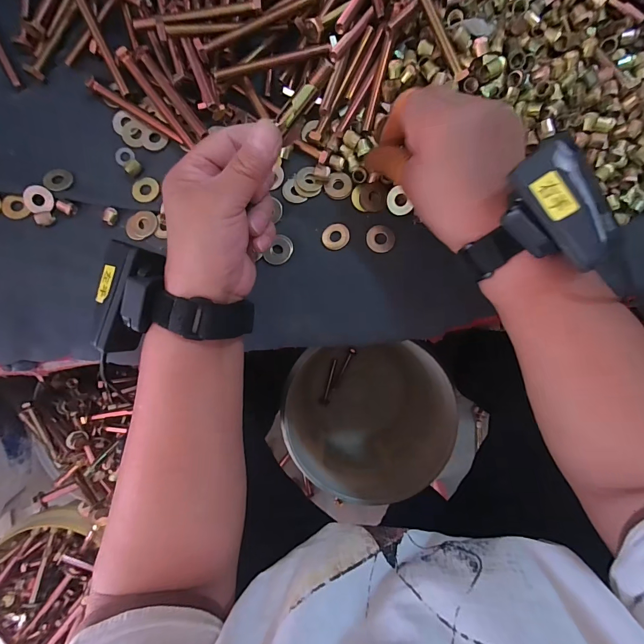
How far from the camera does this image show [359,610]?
0.24 meters

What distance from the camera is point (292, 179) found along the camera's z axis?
1.048 ft

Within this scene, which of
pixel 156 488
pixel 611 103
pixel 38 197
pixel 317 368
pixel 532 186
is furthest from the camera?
pixel 317 368

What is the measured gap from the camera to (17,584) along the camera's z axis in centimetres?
50.8

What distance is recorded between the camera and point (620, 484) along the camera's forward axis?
249 mm

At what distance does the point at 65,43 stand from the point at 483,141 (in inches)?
15.37

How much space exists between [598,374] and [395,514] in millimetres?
476

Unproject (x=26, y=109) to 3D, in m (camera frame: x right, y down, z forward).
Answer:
(-0.282, -0.202, 0.343)

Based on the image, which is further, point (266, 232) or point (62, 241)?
point (62, 241)

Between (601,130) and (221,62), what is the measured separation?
323 millimetres

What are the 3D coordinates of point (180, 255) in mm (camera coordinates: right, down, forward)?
(-85, -40, 214)

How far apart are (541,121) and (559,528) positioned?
0.41 meters

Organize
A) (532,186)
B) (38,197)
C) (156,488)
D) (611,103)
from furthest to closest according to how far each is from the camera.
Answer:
(38,197), (611,103), (156,488), (532,186)

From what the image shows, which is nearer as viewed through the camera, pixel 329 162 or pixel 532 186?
pixel 532 186

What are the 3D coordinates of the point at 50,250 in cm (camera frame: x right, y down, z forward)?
(-24.6, -6.5, 32.5)

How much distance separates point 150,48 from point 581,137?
371 mm

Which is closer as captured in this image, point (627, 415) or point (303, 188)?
point (627, 415)

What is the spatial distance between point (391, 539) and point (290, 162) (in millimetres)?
338

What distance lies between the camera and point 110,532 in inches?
9.52

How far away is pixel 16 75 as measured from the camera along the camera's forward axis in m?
0.33

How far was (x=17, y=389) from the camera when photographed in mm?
623

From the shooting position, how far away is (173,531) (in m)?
0.24

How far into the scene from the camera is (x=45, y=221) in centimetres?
32.0
